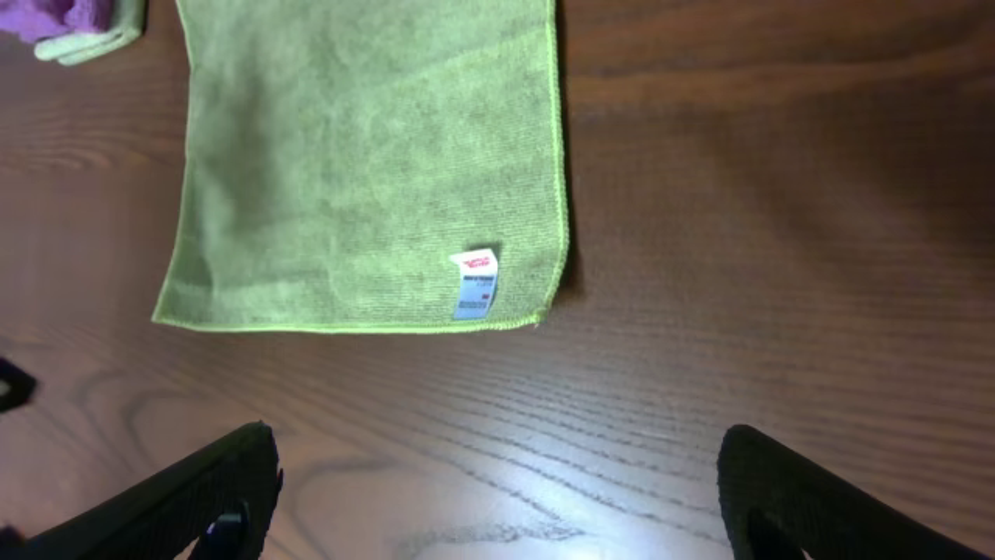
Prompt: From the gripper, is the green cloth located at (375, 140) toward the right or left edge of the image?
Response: Left

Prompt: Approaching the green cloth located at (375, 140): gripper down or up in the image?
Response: Up

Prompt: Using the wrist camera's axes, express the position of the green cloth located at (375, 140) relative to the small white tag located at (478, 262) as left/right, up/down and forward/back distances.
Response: 60 millimetres left, then 70 millimetres up, then 39 millimetres forward

